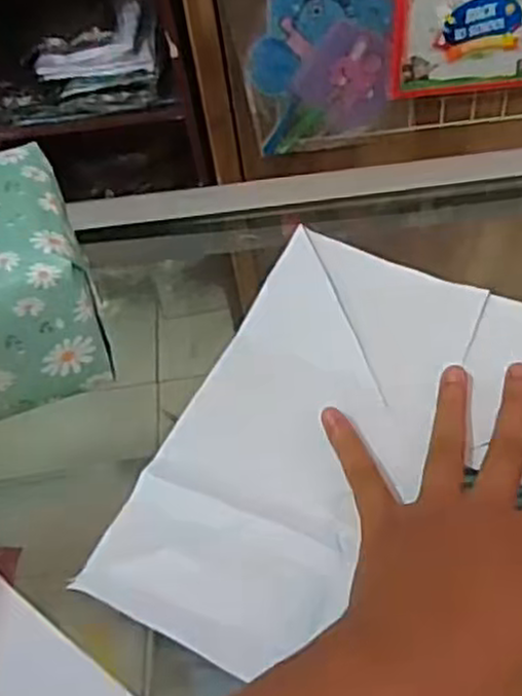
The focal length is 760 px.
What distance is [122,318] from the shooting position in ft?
5.572

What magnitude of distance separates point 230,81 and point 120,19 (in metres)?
0.219

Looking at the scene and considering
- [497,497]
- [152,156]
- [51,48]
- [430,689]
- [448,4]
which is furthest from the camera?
[152,156]

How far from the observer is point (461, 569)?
0.265m

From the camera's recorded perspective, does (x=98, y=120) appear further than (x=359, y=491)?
Yes

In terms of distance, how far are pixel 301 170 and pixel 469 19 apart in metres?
0.400

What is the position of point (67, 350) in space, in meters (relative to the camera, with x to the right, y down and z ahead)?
(-0.082, 0.001, 0.339)

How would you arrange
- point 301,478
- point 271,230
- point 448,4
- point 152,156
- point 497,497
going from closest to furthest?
point 497,497
point 301,478
point 448,4
point 271,230
point 152,156

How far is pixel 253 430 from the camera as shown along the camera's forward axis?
345 millimetres

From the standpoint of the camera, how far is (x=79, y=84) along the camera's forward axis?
1.288 metres

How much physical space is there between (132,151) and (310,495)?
1.439m

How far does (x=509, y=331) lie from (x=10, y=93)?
1166mm

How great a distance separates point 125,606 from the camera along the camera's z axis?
29.1cm

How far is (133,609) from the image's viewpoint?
291 mm

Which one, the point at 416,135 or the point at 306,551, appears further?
the point at 416,135

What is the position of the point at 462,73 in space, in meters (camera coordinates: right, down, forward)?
(0.338, -0.458, 1.230)

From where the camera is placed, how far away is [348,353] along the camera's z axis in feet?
1.189

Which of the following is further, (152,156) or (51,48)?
(152,156)

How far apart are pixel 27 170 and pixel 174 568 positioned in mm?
184

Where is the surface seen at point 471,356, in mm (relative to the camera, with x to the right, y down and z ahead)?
(102, 4, 360)

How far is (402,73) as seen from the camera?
1.223m

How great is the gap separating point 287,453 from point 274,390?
0.106 feet

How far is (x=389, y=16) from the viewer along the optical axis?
114.9 cm
